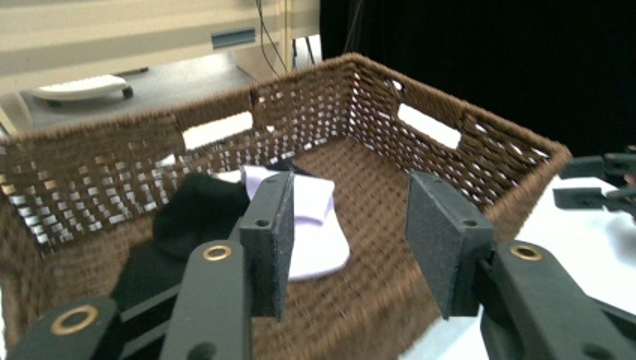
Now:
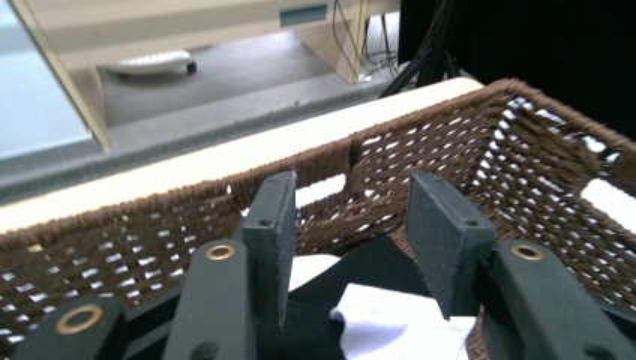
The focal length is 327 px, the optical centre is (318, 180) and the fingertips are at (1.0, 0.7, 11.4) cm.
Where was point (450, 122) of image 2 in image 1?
[318, 80]
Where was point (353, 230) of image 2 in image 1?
[261, 154]
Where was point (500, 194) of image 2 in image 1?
[364, 132]
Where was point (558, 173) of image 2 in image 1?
[385, 106]
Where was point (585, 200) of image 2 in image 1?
[400, 119]
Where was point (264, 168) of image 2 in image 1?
[194, 101]
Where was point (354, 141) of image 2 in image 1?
[252, 88]
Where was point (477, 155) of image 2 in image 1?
[345, 106]
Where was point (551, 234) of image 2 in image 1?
[392, 149]
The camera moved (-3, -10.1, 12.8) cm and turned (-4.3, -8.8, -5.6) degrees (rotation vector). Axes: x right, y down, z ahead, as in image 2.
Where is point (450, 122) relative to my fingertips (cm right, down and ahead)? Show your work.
Match in image 1: (318, 80)
Lens distortion: small
Corrected for the turn = (318, 80) rotated by (4.3, 8.8, 5.6) degrees = (381, 54)
Disparity in x = 381 - 450 = -69 px
Pixels from centre = 381 - 318 = 63 px
Depth = (focal length * move right - pixels from centre * move ahead) / disparity = (327 * (-3) - 63 * 12.8) / (-69) = (-981 - 806.4) / (-69) = -1787.4 / (-69) = 25.9 cm
Right of the camera = (x - centre x) * depth / focal length = (450 - 318) * 25.9 / 327 = 10.5 cm
Down from the camera = (y - centre y) * depth / focal length = (122 - 180) * 25.9 / 327 = -4.6 cm
Offset = (right, down, depth) - fingertips = (10.5, -4.6, 25.9) - (1.0, 0.7, 11.4) = (9.5, -5.3, 14.5) cm
Between the fingers? no
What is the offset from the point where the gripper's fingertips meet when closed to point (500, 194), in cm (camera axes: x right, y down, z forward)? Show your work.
Match in image 1: (364, 132)
Lens distortion: small
Corrected for the turn = (364, 132) rotated by (4.3, 8.8, 5.6) degrees = (424, 112)
Disparity in y = 112 - 194 = -82 px
Pixels from centre = 112 - 180 = -68 px
Depth = (focal length * move down - pixels from centre * move ahead) / disparity = (327 * (-10.1) - (-68) * 12.8) / (-82) = (-3302.7 - (-870.4)) / (-82) = -2432.3 / (-82) = 29.7 cm
Right of the camera = (x - centre x) * depth / focal length = (500 - 318) * 29.7 / 327 = 16.5 cm
Down from the camera = (y - centre y) * depth / focal length = (194 - 180) * 29.7 / 327 = 1.3 cm
Offset = (right, down, depth) - fingertips = (16.5, 1.3, 29.7) - (1.0, 0.7, 11.4) = (15.5, 0.6, 18.3) cm
Between the fingers? no
